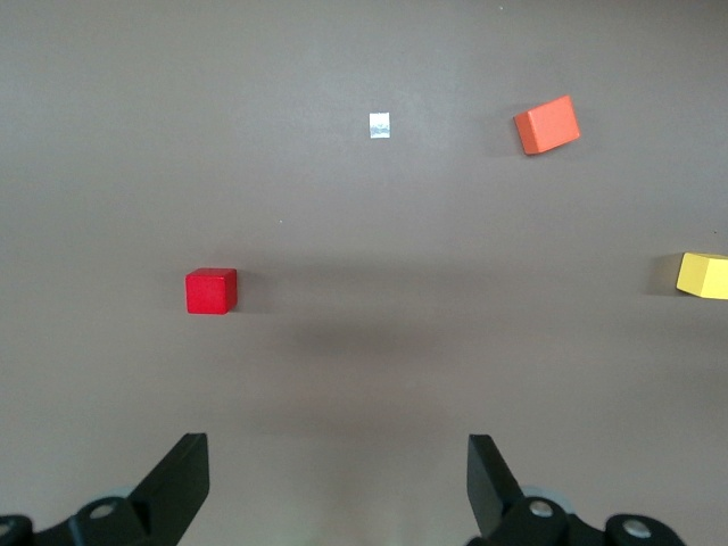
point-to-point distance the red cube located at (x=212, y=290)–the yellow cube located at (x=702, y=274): 606 millimetres
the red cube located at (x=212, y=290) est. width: 61 millimetres
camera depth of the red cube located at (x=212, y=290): 536 millimetres
